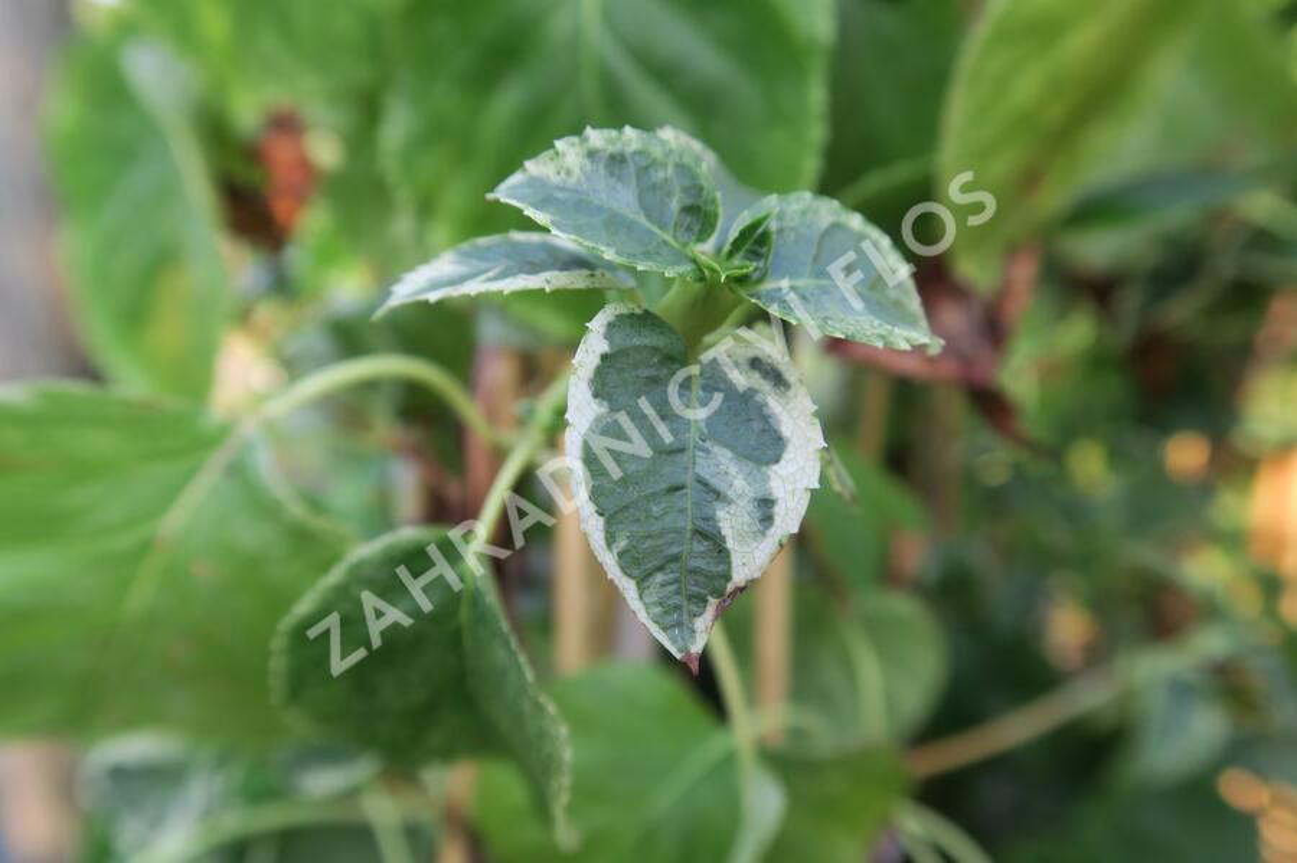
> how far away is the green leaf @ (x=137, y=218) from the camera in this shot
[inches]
13.7
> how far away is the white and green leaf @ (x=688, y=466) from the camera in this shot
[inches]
5.8
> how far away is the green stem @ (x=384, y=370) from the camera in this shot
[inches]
8.3
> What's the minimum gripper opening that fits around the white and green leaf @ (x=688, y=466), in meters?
0.025
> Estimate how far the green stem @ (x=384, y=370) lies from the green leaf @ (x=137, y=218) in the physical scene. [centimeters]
16.5
